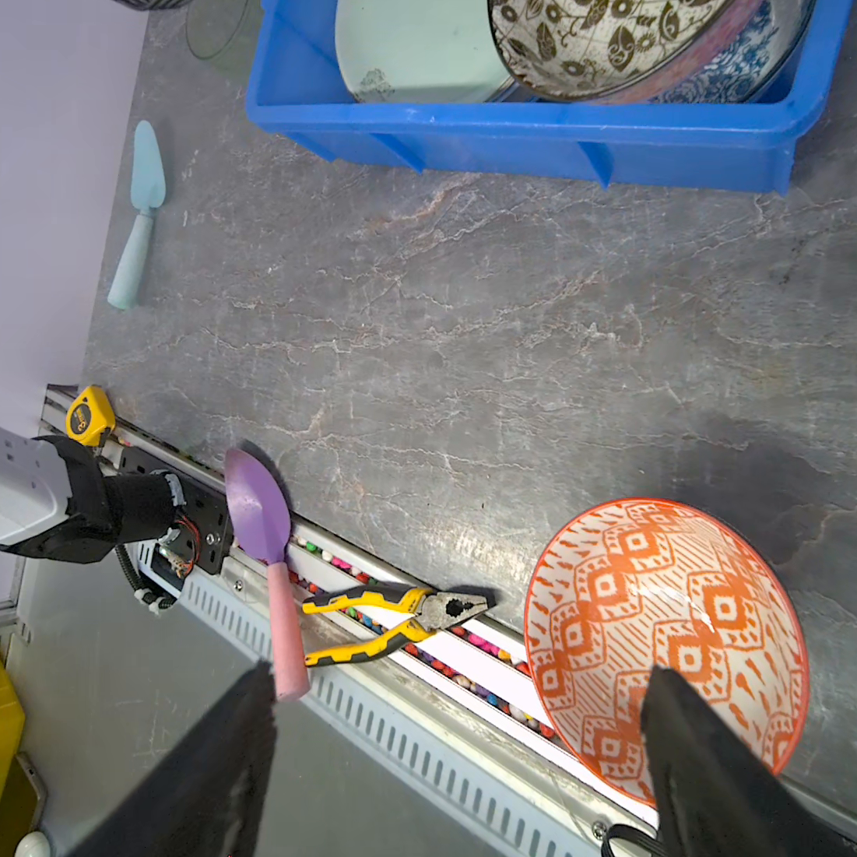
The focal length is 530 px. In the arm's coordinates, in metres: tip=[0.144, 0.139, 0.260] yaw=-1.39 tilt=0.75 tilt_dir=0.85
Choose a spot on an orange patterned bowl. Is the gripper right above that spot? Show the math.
Orange patterned bowl: at (665, 597)
Spot straight below the gripper: (648, 542)
Gap right in the image ≈ 0.005 m
Gap up in the image ≈ -0.026 m
Image right, in the arm's axes = (cos(yaw), sin(yaw)) = (cos(-1.39), sin(-1.39)) = (0.180, -0.984)
Image up, in the arm's axes = (-sin(yaw), cos(yaw)) = (0.984, 0.180)
Move = gap right * image right + gap up * image up = 0.005 * (0.180, -0.984) + (-0.026) * (0.984, 0.180) = (-0.025, -0.010) m
Goal = tip + move = (0.144, 0.139) + (-0.025, -0.010) = (0.119, 0.129) m
Length of the move = sqrt((-0.025)^2 + (-0.010)^2) = 0.027 m
Lined up (within 0.02 m)? 0.027 >= 0.02, so no
